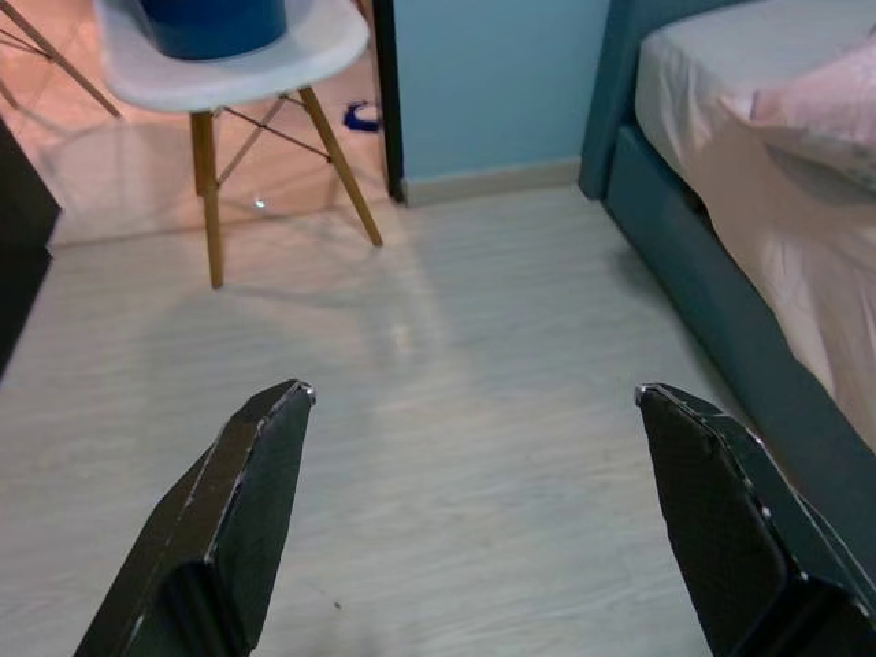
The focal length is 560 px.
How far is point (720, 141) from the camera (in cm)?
78.0
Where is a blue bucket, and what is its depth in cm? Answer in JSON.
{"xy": [214, 21], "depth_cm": 84.2}
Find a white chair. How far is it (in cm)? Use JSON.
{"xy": [247, 82], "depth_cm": 82.1}
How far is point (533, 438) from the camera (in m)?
0.901
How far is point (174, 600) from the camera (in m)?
0.063
